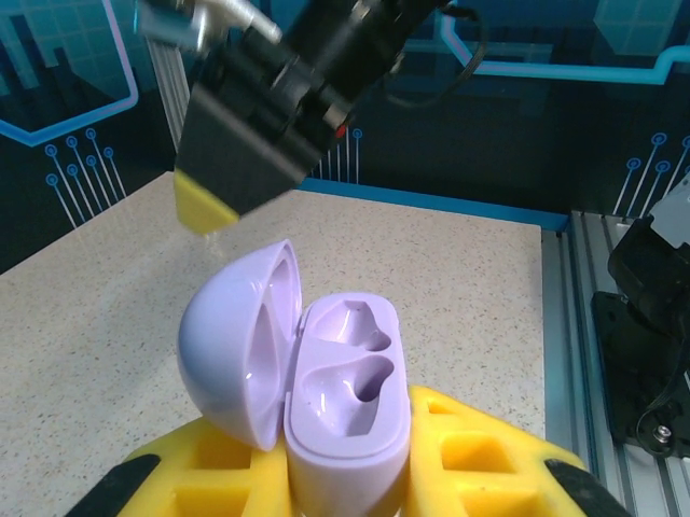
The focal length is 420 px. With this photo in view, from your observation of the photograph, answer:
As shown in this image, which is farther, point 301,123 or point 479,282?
point 479,282

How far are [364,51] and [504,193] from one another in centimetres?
54.9

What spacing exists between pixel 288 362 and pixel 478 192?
69.2 centimetres

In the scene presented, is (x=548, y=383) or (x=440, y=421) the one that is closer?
(x=440, y=421)

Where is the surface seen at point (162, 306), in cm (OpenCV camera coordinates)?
(-22.5, 6.0, 51.6)

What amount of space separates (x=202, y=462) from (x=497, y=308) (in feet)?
1.566

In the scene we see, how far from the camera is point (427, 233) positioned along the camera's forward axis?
24.84 inches

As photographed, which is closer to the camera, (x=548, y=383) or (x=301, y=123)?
(x=301, y=123)

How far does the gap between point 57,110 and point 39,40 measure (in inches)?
3.63

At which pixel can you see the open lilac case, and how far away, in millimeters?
(347, 404), 72 millimeters

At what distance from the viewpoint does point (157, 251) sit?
615 millimetres

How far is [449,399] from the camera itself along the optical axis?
0.079 meters

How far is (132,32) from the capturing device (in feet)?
2.333

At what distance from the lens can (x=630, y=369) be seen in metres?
0.402

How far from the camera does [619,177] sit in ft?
2.036

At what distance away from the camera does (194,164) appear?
0.183 m

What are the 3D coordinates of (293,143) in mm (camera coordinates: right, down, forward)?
(-23, -51, 186)

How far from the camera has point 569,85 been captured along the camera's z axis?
58.0cm
